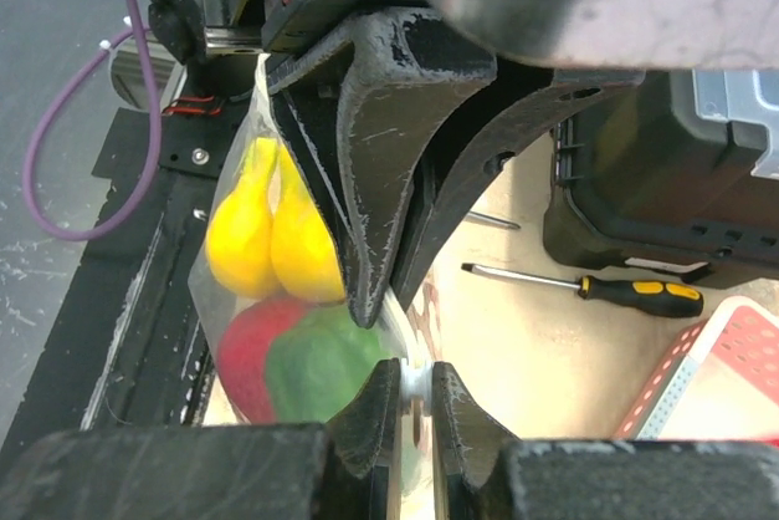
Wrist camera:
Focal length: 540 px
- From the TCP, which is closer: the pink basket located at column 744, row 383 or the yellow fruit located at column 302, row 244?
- the yellow fruit
